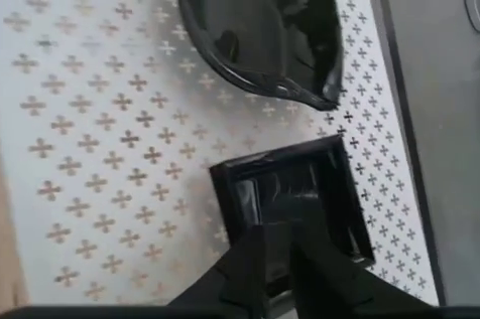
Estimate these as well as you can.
Would you say the gripper sits to the left of the square plate at 295,205? yes
On screen, must the square plate at 295,205 move down or up to reach the rounded plate at 260,45? up
Would advancing the gripper 20 centimetres along its pointing direction carry the fingertips beyond the point level with the rounded plate at 260,45? yes
